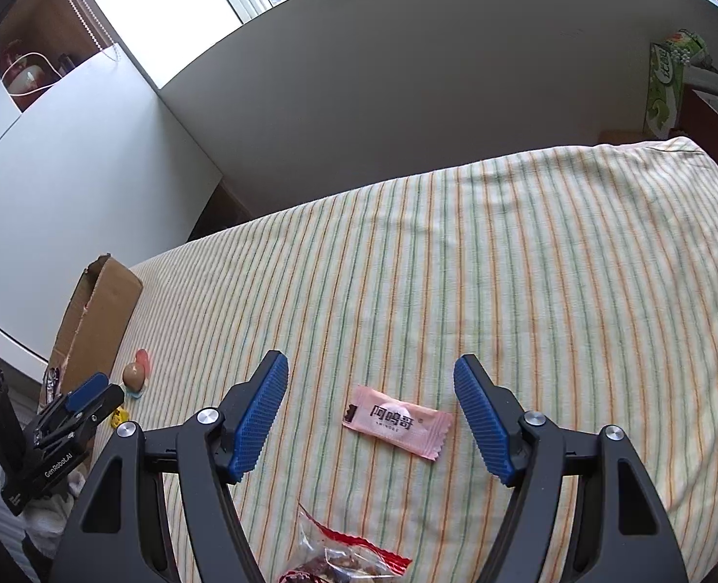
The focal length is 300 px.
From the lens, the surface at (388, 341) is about 150 mm away.
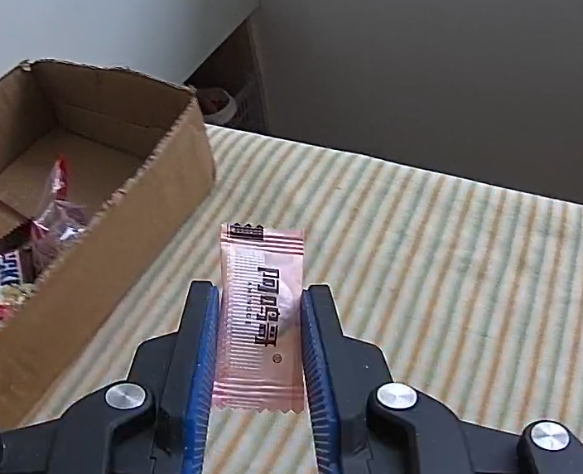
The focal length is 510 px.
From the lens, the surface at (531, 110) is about 656 mm away.
